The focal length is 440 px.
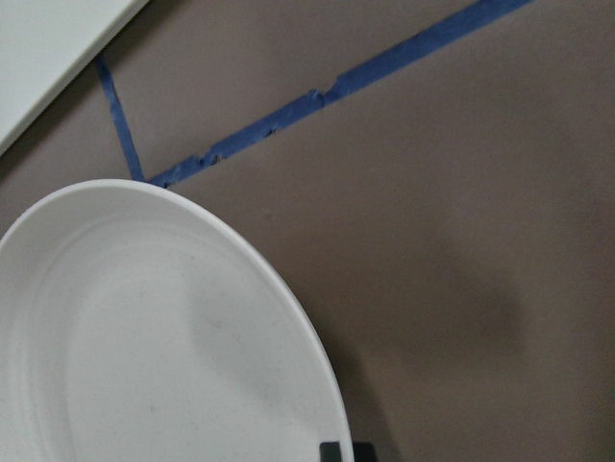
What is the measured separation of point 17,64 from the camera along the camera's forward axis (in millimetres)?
333

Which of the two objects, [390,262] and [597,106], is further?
[390,262]

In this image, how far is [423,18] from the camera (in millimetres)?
191

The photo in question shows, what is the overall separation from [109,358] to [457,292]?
0.173m

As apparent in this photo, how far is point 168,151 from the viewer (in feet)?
0.899

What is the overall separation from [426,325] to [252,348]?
0.081 m

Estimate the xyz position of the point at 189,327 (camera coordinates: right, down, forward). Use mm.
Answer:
(-53, 44, 201)

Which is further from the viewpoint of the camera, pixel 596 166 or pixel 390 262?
pixel 390 262

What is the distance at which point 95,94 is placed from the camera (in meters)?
0.301

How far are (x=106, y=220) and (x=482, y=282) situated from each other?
16.8cm

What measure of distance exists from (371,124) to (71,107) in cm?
22.9

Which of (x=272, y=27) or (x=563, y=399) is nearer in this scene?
(x=563, y=399)

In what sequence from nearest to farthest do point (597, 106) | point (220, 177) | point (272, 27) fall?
1. point (597, 106)
2. point (272, 27)
3. point (220, 177)

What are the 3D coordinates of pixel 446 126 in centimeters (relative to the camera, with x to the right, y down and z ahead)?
(6.0, -4.4, 19.2)

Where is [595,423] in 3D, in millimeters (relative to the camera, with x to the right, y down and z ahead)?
(115, 78, 177)

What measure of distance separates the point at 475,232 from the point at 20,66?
1.125ft

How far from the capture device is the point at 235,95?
0.244 m

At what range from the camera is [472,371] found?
0.199m

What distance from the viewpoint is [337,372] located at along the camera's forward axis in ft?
0.767

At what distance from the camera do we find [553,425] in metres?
0.185

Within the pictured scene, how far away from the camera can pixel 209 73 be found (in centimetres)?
25.2

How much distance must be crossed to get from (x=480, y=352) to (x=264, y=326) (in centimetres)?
9.7

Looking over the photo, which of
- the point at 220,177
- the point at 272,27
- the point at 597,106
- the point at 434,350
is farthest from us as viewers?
the point at 220,177
